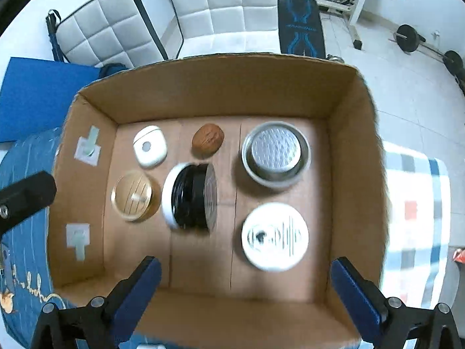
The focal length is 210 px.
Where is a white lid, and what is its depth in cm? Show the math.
Pixel: (275, 237)
Edges: (275, 202), (275, 270)
Size in the image = 270 - 202 = 68 px
Physical size ≈ 7.0 cm
Depth = focal length * physical size / size in the image = 210 * 7.0 / 68 = 21.6 cm
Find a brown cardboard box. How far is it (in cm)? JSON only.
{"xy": [212, 302], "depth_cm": 22.0}
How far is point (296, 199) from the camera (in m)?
0.246
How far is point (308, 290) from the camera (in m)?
0.233
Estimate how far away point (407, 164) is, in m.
0.242
